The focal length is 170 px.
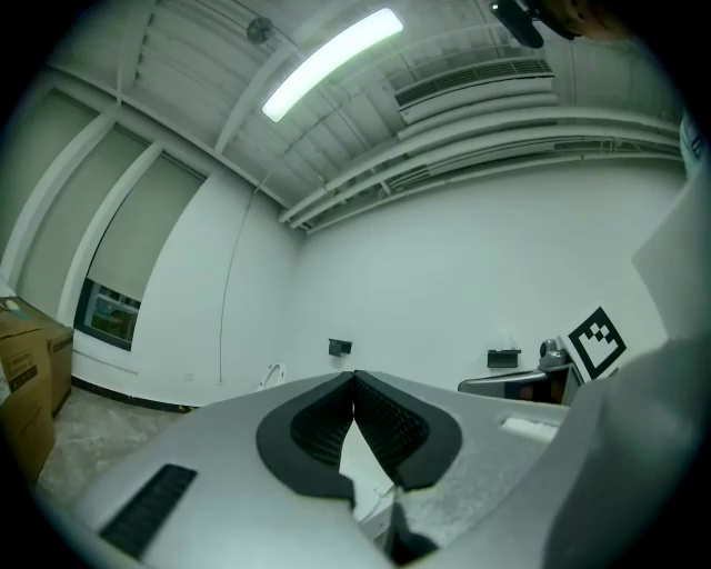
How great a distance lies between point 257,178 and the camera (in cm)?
178.1

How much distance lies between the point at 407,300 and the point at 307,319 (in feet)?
3.717

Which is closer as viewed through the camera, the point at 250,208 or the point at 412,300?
the point at 412,300

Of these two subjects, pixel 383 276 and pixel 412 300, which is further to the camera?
pixel 383 276

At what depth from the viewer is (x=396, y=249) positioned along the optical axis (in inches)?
57.82

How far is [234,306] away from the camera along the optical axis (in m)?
1.664

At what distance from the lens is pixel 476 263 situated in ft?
3.322

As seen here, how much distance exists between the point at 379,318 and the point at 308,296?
39.65 inches

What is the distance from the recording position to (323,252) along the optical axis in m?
2.106

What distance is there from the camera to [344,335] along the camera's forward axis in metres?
1.440

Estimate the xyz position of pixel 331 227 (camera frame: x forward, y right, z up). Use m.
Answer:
(2.248, -0.327, 0.792)

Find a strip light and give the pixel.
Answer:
(333, 62)

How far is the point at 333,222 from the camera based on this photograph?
2.258 m

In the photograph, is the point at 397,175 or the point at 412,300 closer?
the point at 412,300

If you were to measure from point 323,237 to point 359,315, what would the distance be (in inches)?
52.07

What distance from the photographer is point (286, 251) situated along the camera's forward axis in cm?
231.1

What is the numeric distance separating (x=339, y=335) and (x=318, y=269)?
91.2 centimetres

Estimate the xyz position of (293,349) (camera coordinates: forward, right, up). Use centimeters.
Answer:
(176.9, -69.4, -74.2)
